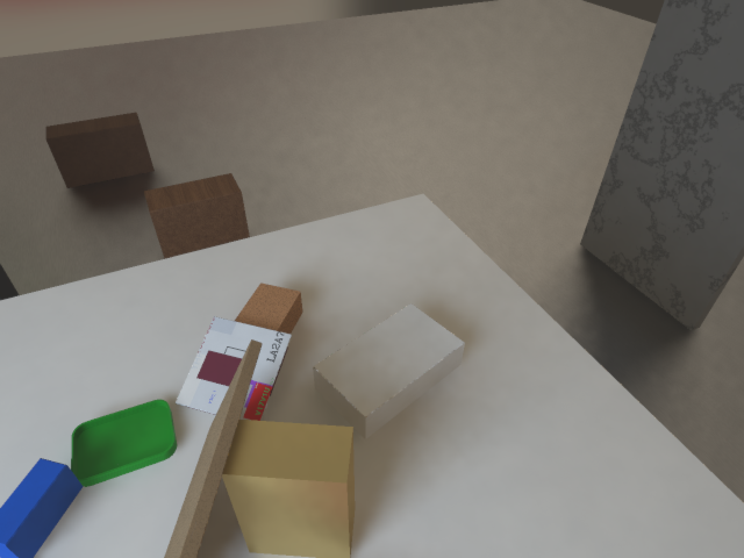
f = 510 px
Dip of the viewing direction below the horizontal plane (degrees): 41
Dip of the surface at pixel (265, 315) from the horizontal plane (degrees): 0
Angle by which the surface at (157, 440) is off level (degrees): 0
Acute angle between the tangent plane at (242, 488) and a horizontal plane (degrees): 90
